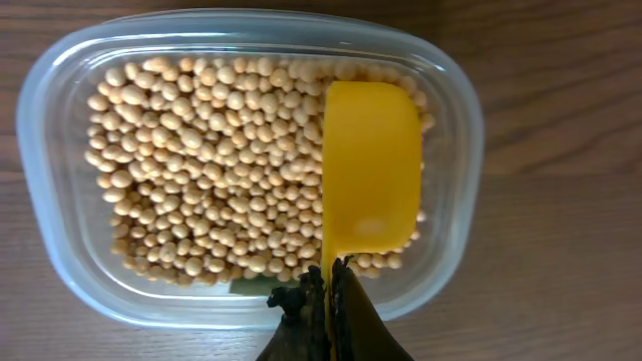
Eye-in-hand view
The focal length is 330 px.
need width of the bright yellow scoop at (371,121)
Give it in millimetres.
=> 31 millimetres
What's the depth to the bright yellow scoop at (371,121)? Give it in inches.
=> 4.0 inches
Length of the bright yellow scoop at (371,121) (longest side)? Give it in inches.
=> 2.2 inches
